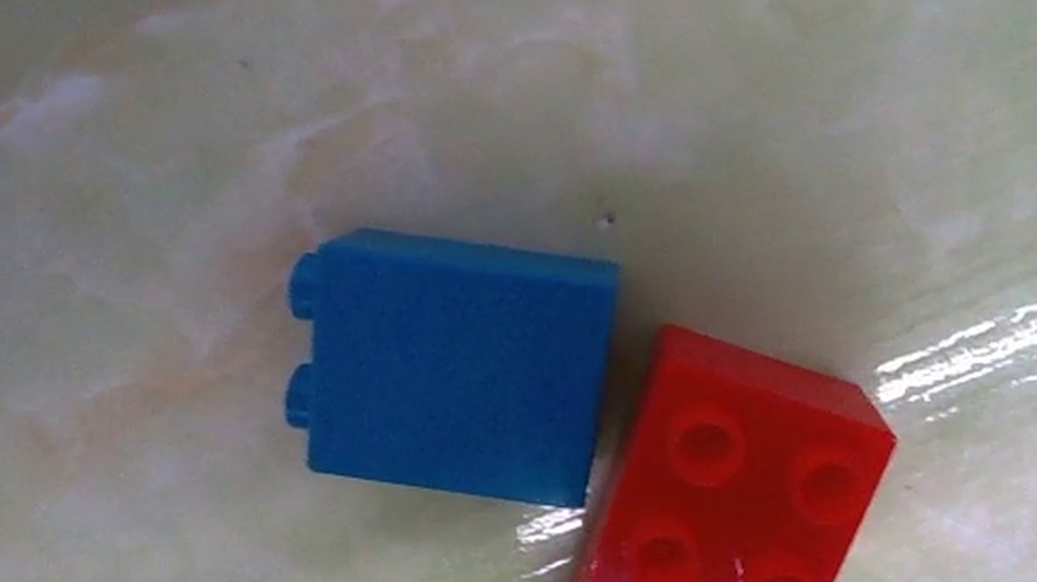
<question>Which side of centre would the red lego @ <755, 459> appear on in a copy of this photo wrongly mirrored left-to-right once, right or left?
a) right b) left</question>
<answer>b)</answer>
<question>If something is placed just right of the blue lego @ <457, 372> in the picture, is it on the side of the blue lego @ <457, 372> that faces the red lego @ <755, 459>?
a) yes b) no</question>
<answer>a)</answer>
